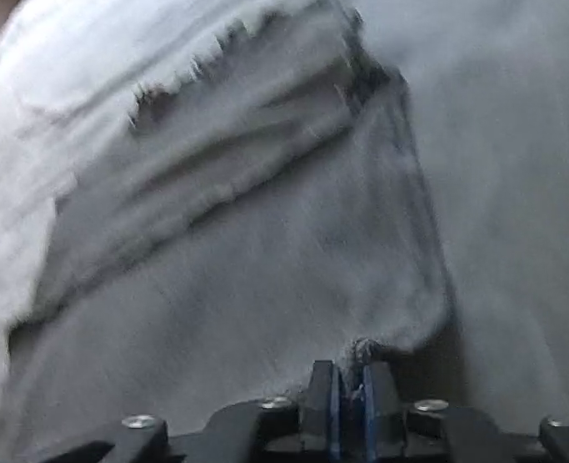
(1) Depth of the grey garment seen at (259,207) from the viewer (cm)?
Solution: Looks like 31.1 centimetres.
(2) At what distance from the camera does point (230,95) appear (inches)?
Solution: 15.1 inches from the camera.
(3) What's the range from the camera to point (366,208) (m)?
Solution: Its depth is about 0.264 metres.
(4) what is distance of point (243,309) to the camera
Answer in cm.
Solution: Roughly 27.9 centimetres.
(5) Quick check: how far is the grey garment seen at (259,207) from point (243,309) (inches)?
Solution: Around 2.3 inches, point to point.
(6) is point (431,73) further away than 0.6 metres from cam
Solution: No.
